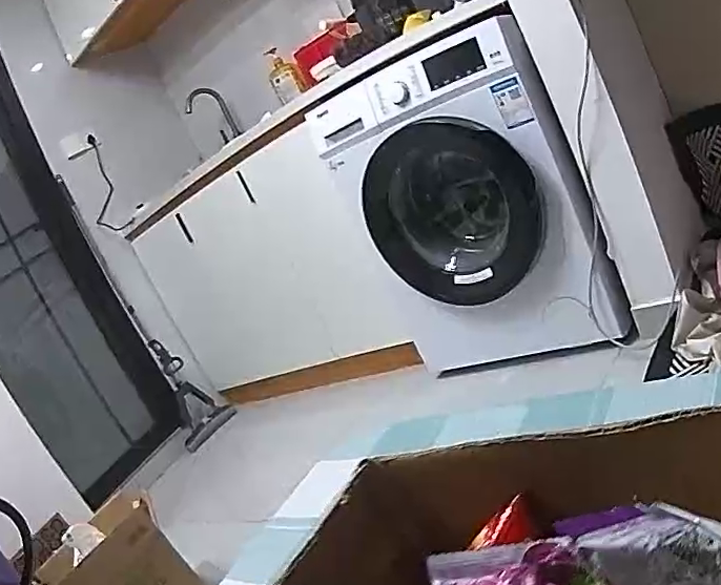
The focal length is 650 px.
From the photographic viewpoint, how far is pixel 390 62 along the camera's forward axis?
184.4 cm

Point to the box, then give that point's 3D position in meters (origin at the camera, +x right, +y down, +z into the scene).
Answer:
[574,465], at (0.096, 0.078, 0.272)

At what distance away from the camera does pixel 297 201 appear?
7.935ft

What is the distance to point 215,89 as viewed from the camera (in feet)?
10.823

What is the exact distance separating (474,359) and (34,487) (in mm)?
1460

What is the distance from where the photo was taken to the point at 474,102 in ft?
5.365

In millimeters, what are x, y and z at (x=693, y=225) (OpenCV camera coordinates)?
(1050, -258, 1891)

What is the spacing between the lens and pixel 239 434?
2.824 metres

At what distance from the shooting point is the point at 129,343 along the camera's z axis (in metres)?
3.055

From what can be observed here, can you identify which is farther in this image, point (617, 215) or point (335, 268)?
point (335, 268)

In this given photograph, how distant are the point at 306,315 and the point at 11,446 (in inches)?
51.93

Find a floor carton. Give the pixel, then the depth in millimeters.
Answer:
[122, 570], 1425 millimeters

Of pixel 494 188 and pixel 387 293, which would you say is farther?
pixel 387 293

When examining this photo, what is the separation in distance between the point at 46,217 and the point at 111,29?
3.262 feet

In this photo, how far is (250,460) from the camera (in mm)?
2468

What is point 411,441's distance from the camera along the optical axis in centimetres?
64.7

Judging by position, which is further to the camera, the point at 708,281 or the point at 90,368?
the point at 90,368

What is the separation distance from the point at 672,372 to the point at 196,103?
2.922m

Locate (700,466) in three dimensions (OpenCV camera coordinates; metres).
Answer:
(0.142, 0.071, 0.237)
